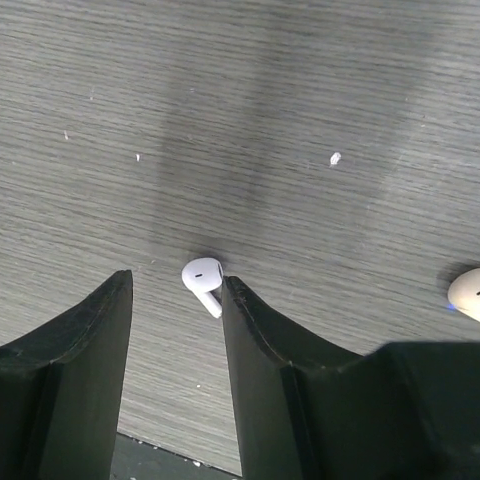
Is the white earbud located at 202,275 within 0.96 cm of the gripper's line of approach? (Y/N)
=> N
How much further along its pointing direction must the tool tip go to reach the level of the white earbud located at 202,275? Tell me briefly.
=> That'd be 1.7 cm.
